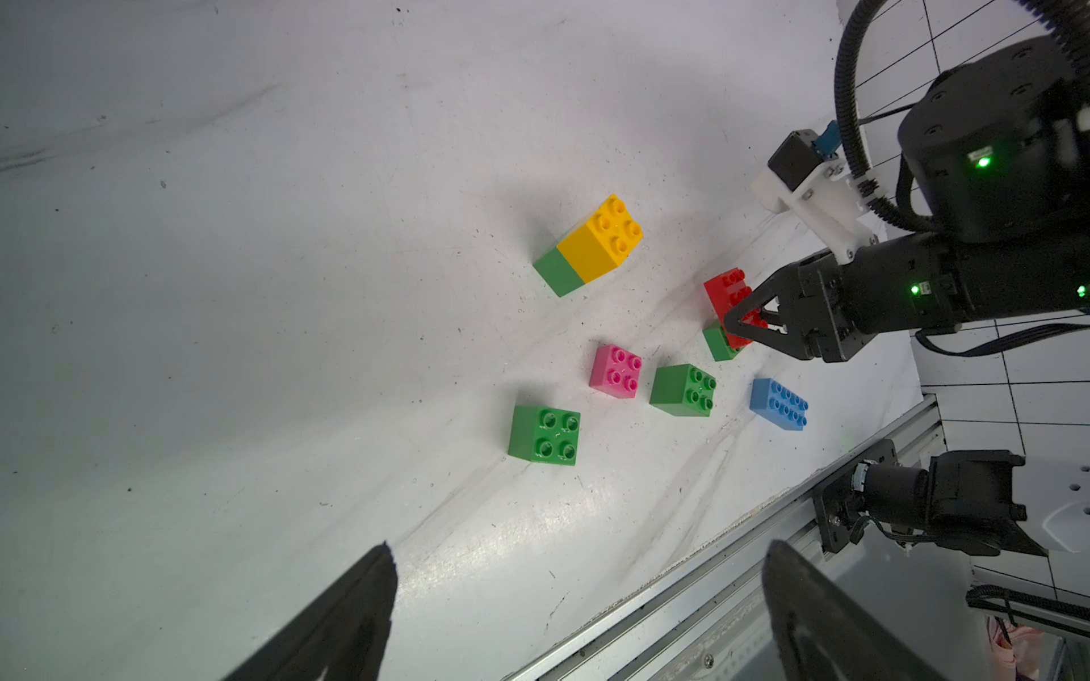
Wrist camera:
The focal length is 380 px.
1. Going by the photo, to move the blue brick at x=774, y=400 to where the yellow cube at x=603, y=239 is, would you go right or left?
left
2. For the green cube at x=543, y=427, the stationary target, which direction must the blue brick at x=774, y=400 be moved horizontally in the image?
left
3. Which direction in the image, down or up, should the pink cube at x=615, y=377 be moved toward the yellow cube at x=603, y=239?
up
